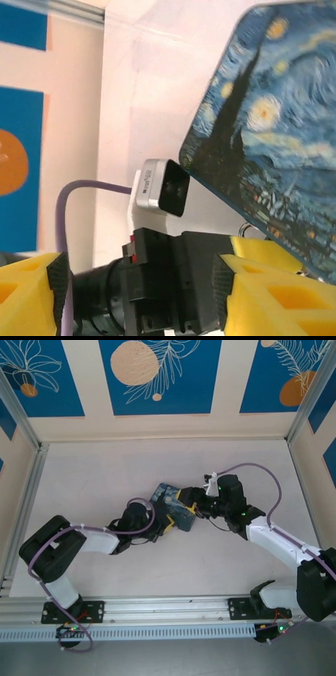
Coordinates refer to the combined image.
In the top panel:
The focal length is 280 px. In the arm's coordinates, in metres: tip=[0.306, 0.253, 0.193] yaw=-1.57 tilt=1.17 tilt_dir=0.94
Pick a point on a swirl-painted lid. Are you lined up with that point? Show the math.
Swirl-painted lid: pixel (292, 126)
Going straight down, the gripper lands at: (321, 243)
Error right in the picture ≈ -0.011 m
Error up in the picture ≈ 0.065 m
Picture right, in the arm's axes = (cos(yaw), sin(yaw)) = (cos(-1.57), sin(-1.57)) = (0.001, -1.000)
Picture up, in the arm's axes = (-sin(yaw), cos(yaw)) = (1.000, 0.001)
Move = error right × picture right + error up × picture up = -0.011 × (0.001, -1.000) + 0.065 × (1.000, 0.001) = (0.065, 0.011) m
New position = tip + move = (0.306, 0.253) + (0.065, 0.011) = (0.371, 0.264) m
Distance to move = √(0.065² + 0.011²) = 0.066 m
Lined up (within 0.02 m)? 0.066 ≥ 0.02, so no
